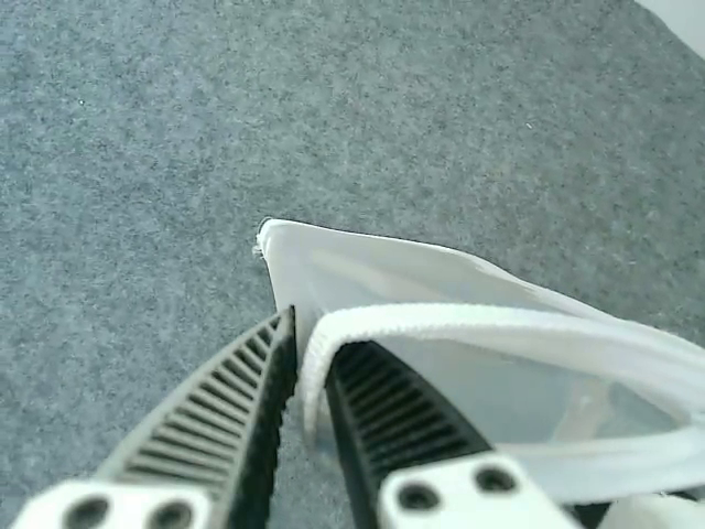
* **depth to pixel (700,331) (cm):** 32.0
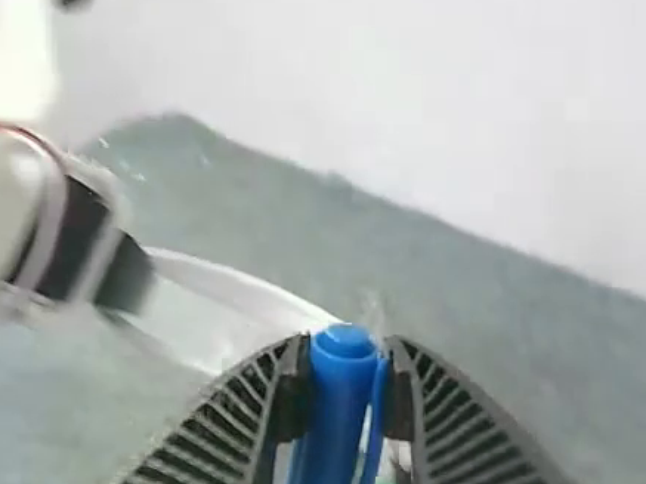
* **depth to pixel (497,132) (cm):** 55.1
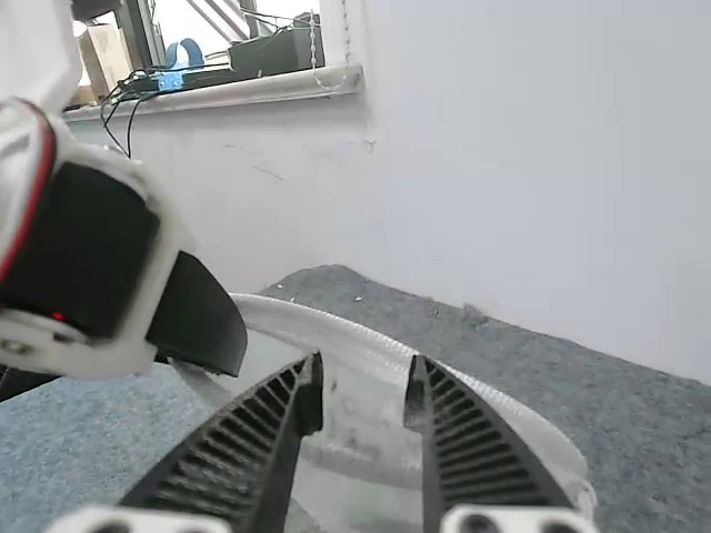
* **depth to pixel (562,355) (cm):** 48.1
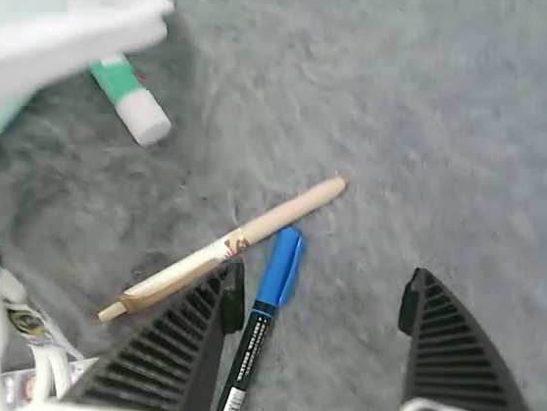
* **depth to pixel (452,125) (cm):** 27.8
